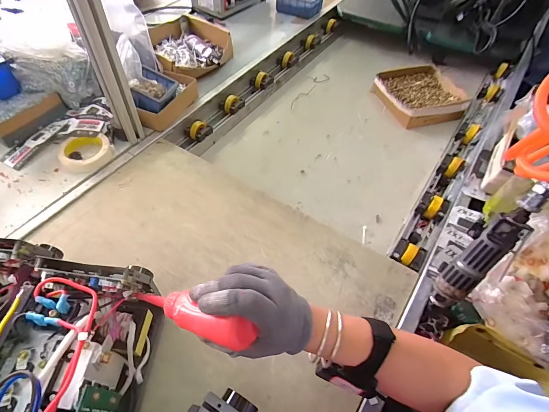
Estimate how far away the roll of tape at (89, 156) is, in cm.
65.8
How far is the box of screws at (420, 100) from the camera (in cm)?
88.2
